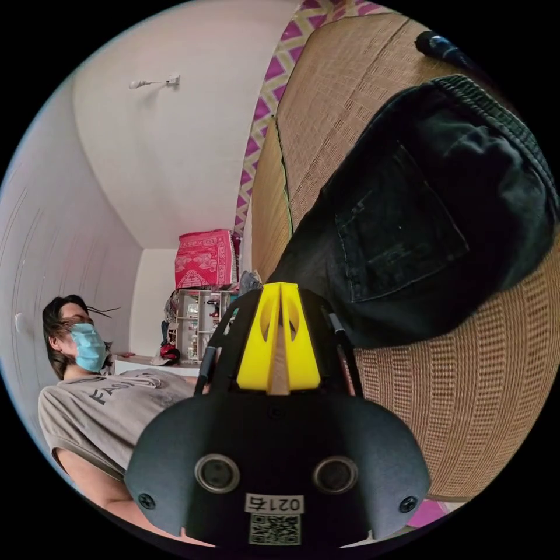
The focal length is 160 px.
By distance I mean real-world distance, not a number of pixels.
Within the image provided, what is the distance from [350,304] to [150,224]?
2.988 m

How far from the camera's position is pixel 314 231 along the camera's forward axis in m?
0.335

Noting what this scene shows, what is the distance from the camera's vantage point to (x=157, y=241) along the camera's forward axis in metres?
2.494

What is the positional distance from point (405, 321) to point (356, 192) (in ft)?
0.647

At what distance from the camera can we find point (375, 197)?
0.184 metres

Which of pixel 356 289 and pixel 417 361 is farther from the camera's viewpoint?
pixel 356 289

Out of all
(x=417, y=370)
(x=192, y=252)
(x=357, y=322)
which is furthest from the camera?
(x=192, y=252)

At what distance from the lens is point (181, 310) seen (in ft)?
7.931

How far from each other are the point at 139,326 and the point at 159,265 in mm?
1201

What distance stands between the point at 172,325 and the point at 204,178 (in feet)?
7.142

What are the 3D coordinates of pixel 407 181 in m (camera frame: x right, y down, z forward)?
(0.142, -0.118, 0.132)

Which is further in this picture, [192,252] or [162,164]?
[192,252]

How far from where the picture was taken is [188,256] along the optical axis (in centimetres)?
233.0

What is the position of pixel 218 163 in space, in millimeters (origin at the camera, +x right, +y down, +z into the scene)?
(-632, -1203, 1289)

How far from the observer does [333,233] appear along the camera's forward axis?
28.9 centimetres

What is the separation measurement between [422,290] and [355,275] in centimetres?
11.0

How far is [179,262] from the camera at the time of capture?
2306 mm

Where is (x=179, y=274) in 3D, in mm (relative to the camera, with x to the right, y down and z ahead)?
(-1616, -170, 2283)

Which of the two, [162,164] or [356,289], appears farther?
[162,164]

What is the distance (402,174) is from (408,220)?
0.192ft

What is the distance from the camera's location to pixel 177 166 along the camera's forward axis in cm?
121.4

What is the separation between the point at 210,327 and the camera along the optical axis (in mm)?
2494

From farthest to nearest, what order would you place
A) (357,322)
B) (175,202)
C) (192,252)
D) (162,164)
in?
(192,252) → (175,202) → (162,164) → (357,322)
